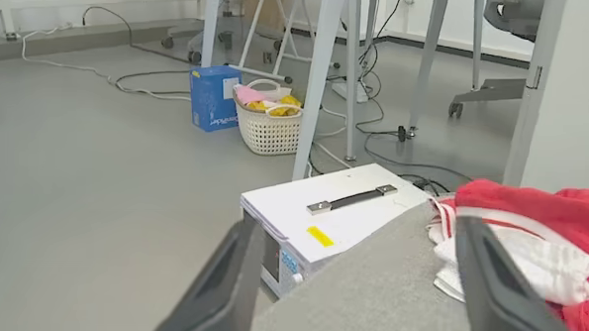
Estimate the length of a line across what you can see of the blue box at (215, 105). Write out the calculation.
Actual size ≈ 21.3 cm
Endpoints: (215, 65), (215, 130)
Size in pixels = 130 − 65 = 65 px
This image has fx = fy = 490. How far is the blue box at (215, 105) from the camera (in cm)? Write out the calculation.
Depth = focal length × actual size ÷ size in pixels = 490 × 21.3 ÷ 65 = 160.6 cm
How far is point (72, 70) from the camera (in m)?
2.381
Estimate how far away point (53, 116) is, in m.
1.772
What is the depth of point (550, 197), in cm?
33.7
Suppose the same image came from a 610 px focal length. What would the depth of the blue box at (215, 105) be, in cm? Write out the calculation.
Depth = focal length × actual size ÷ size in pixels = 610 × 21.3 ÷ 65 = 199.9 cm
